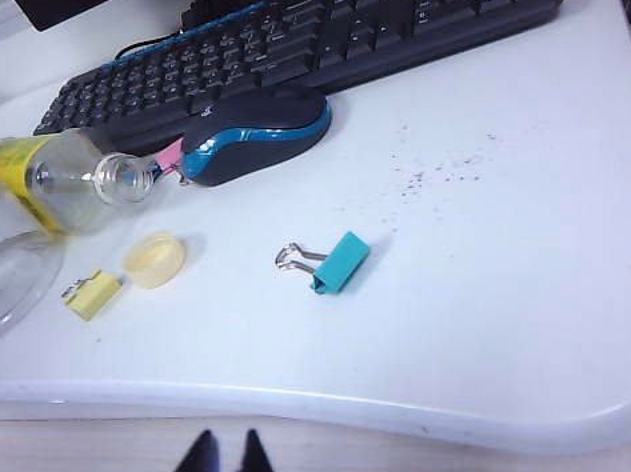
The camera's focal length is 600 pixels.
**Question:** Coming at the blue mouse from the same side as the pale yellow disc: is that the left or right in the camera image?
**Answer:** left

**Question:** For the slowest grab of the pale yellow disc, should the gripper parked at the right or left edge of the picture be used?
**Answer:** right

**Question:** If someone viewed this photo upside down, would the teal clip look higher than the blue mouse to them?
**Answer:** yes

